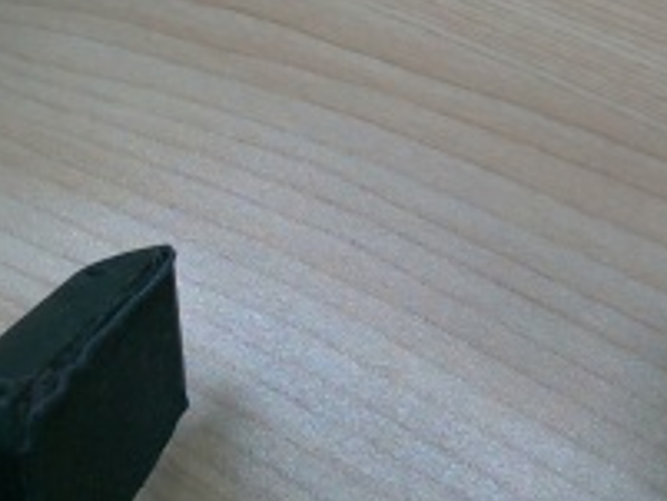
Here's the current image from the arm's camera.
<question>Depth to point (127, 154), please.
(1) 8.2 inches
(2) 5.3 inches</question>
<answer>2</answer>
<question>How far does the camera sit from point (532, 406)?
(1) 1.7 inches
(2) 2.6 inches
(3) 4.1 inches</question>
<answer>3</answer>
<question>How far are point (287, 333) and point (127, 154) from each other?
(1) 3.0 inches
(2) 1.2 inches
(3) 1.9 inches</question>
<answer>3</answer>
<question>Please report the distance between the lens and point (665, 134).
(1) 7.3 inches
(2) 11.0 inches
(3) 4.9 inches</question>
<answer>3</answer>
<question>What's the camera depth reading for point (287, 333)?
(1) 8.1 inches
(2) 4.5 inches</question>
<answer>2</answer>
